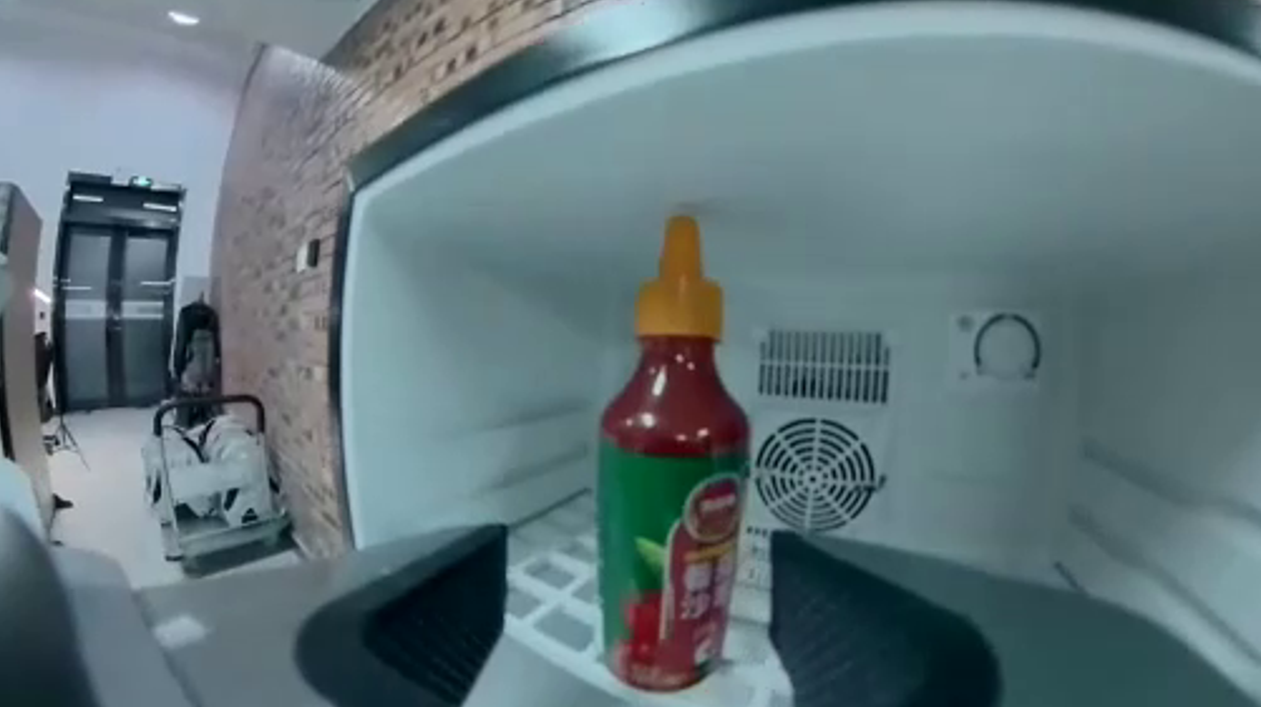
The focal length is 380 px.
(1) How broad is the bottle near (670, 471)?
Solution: 5 centimeters.
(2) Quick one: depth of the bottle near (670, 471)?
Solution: 11 centimeters.
